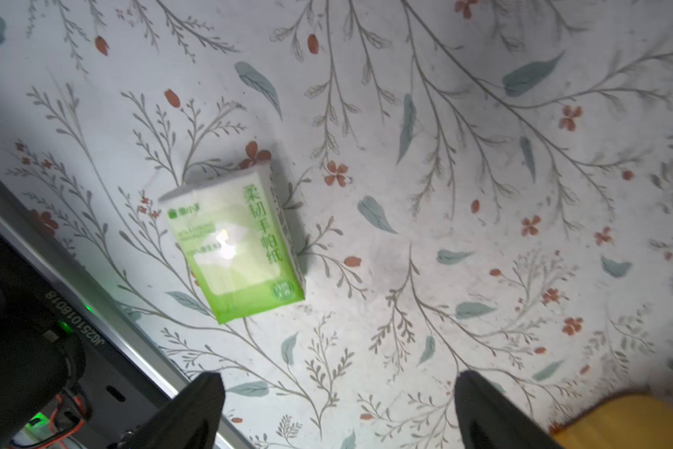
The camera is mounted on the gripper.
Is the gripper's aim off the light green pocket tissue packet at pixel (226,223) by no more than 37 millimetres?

no

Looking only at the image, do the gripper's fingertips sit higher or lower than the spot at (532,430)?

higher

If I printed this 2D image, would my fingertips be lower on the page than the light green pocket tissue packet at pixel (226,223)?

yes

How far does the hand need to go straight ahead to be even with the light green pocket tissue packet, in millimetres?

57 millimetres

